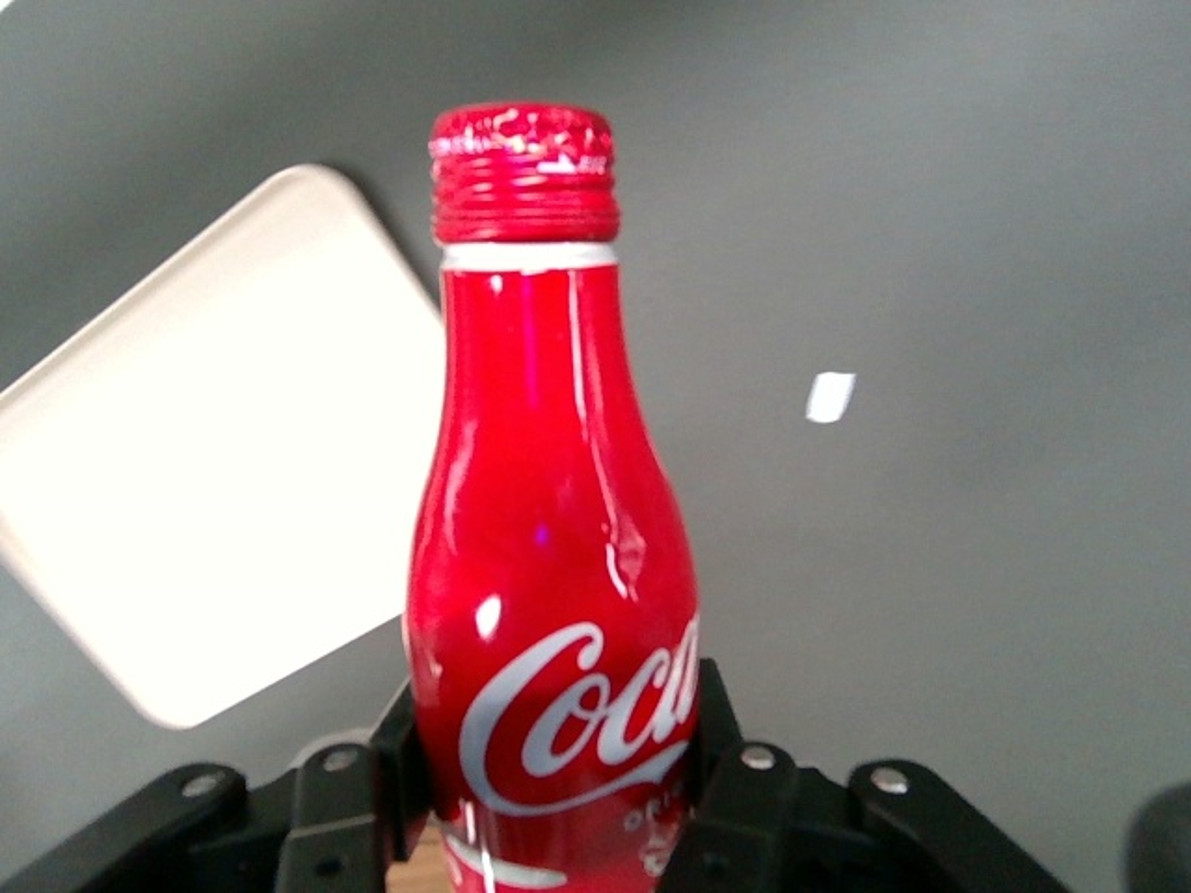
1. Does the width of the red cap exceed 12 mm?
Yes
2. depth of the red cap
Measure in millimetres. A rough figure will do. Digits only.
92
